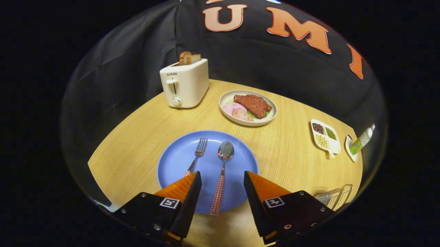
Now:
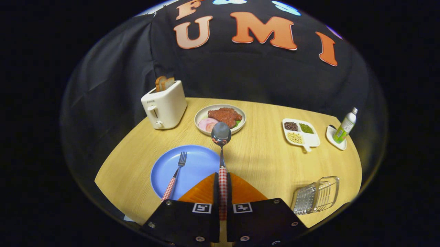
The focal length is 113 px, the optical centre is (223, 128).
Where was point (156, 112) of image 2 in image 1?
[176, 87]
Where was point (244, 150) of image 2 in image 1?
[273, 145]
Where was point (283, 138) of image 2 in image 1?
[311, 139]
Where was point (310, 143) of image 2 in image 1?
[334, 150]
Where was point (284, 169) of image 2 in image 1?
[309, 172]
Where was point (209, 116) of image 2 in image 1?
[235, 100]
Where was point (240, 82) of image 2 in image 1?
[270, 72]
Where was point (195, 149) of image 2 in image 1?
[218, 136]
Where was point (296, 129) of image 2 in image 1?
[322, 132]
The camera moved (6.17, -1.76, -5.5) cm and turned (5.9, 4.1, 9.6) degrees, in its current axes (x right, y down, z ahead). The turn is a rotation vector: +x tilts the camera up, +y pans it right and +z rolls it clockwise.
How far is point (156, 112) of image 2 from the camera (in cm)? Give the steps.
In image 1: (176, 87)
Lens distortion: too large to triangulate
Depth by eye ≈ 36.5 cm
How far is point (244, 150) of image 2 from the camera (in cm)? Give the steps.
In image 1: (273, 145)
Lens distortion: too large to triangulate
Depth by eye ≈ 34.6 cm
